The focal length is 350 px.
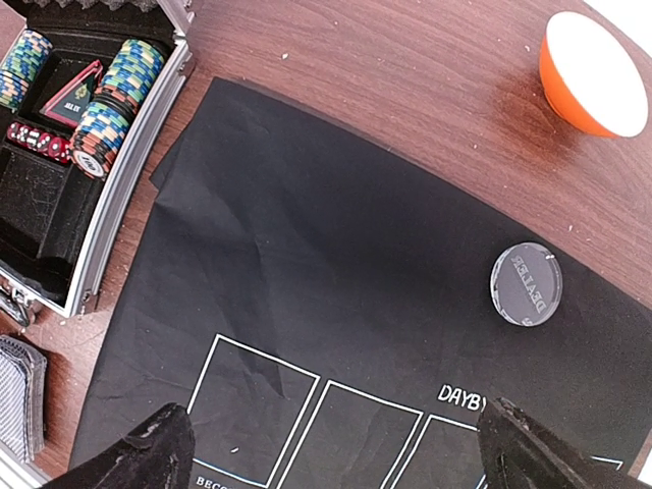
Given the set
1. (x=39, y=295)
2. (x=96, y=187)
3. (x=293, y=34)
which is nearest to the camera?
(x=39, y=295)

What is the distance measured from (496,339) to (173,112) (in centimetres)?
28.7

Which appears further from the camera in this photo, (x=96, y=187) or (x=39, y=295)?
(x=96, y=187)

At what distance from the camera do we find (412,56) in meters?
0.244

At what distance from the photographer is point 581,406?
0.715 ft

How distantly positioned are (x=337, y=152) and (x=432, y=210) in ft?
0.242

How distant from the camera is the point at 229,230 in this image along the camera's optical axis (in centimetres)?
21.2

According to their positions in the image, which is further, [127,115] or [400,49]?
[400,49]

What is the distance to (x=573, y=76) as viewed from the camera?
0.196 m

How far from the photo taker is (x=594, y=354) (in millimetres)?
223

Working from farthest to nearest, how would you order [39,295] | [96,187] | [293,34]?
1. [293,34]
2. [96,187]
3. [39,295]

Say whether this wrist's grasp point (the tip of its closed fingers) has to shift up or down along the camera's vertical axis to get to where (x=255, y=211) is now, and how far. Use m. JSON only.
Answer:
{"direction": "up", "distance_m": 0.074}

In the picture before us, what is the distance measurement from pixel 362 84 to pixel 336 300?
0.156 m

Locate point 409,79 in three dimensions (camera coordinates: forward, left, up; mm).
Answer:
(241, -60, 124)

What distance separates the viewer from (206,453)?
0.643 ft

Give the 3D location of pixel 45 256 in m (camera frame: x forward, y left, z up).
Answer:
(0.195, 0.210, -0.010)

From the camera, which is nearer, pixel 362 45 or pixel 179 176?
pixel 179 176

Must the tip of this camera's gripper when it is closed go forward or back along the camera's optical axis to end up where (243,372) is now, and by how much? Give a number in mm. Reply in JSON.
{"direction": "forward", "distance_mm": 113}

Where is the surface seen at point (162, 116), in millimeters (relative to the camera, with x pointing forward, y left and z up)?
(218, 121, 90)

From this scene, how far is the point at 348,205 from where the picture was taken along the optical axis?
0.722 feet

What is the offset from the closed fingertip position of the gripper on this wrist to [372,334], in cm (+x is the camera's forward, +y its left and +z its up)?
(12.4, -2.5, -0.5)

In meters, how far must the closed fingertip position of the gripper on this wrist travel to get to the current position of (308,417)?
0.131

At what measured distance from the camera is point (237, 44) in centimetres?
23.6

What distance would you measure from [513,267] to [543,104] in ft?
0.503

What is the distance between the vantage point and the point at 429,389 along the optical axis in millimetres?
215

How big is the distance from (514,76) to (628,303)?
0.749ft

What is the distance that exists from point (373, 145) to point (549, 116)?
0.171 m
